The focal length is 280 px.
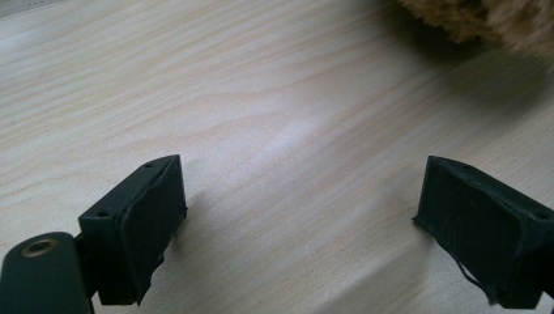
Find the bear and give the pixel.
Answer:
(482, 22)

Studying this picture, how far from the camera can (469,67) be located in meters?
0.133

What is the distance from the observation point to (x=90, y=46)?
142 millimetres

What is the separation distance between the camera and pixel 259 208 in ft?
0.338

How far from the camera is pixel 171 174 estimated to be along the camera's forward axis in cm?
8.1

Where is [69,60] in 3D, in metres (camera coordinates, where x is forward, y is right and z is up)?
(0.138, -0.102, 0.047)

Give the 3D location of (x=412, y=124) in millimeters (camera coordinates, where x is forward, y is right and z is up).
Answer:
(118, 57, 14)

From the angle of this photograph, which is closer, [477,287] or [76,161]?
[477,287]

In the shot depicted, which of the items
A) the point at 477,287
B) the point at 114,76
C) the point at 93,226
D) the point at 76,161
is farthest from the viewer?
the point at 114,76

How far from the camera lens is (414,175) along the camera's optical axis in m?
0.108

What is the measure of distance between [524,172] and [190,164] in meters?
0.129

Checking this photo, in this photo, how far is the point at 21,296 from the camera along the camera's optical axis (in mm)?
46

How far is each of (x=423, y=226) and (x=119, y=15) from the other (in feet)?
0.587

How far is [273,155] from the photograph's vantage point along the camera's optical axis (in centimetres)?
11.3

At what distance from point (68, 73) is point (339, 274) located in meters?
0.149

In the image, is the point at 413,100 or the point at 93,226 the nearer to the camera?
the point at 93,226

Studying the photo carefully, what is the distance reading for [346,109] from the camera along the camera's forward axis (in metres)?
0.122

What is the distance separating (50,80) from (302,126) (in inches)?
4.74
